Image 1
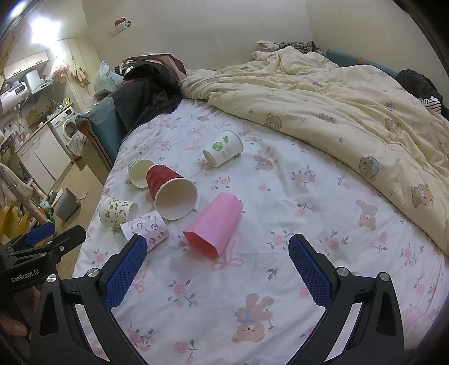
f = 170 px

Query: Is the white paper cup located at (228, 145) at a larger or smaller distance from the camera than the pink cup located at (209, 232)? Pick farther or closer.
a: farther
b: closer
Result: a: farther
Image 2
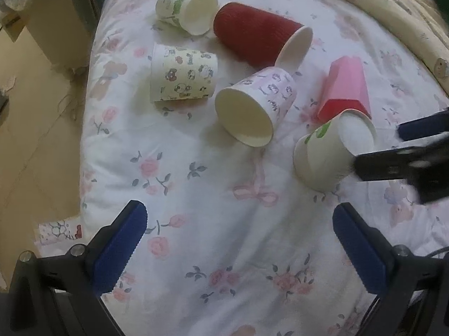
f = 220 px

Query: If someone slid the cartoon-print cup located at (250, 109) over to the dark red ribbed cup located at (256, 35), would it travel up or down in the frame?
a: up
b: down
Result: a: up
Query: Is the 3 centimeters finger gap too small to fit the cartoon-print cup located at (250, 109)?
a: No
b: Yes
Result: b: Yes
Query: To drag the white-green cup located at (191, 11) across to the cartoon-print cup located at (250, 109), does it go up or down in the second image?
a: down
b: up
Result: a: down
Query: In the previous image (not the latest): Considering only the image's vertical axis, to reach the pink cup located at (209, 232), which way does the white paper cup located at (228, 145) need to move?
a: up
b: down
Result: b: down
